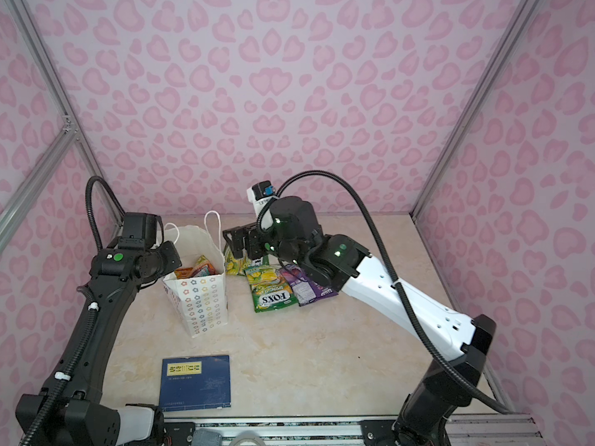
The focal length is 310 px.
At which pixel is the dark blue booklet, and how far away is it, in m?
(202, 376), 0.841 m
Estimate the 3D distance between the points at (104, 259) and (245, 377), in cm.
52.4
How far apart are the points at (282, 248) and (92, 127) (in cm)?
77.8
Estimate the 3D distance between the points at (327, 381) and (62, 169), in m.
0.975
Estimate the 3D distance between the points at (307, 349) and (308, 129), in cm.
67.5
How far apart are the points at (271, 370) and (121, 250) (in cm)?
54.5
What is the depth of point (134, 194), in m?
1.178
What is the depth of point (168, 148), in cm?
103.6
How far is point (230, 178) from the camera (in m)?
1.136
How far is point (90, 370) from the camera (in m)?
0.415
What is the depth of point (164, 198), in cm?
119.9
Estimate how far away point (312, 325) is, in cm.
94.4
